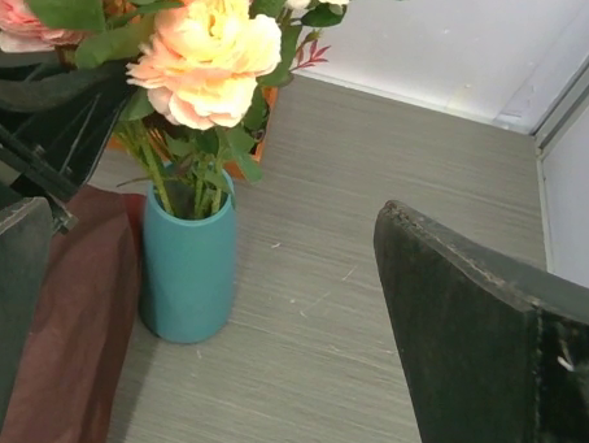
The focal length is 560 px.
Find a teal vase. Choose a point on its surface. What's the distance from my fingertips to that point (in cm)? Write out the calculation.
Where the fingertips would meet: pixel (207, 213), depth ≈ 14.9 cm
Teal vase: pixel (186, 303), depth ≈ 52.5 cm
Forward = object depth - fingertip depth = 52.5 - 14.9 = 37.6 cm
Right of the fingertips ≈ -2.7 cm
Down from the fingertips ≈ 13.0 cm
Straight-line distance = √(forward² + right² + down²) = √(37.6² + (-2.7)² + 13.0²) = 39.9 cm
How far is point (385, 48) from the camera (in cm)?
83.3
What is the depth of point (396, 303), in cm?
13.3
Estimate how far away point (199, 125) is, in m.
0.270
